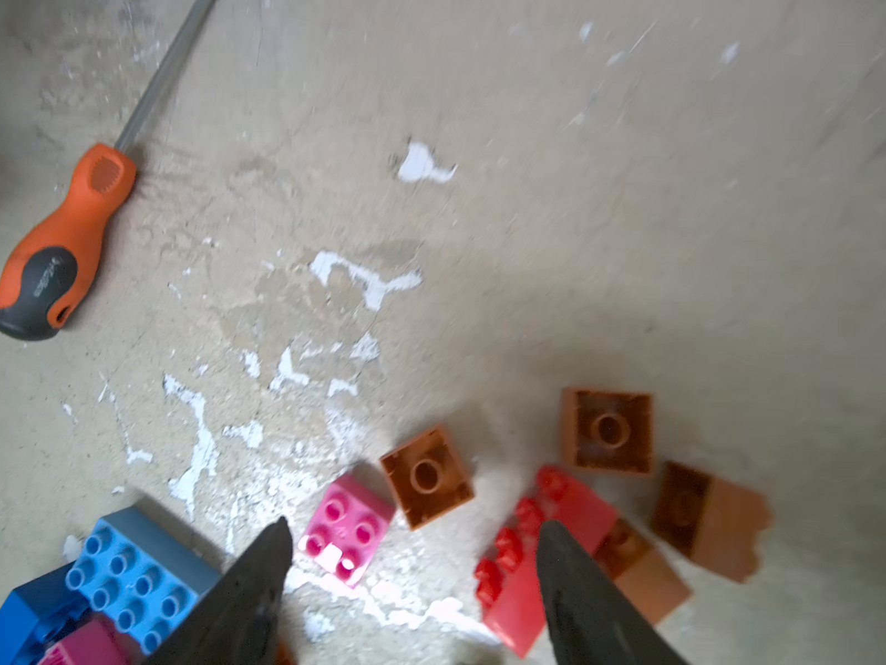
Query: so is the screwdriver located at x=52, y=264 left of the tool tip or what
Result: Yes
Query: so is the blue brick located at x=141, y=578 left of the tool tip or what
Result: Yes
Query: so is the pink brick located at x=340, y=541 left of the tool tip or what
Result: Yes
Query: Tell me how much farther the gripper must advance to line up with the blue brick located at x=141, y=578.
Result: 0.044 m
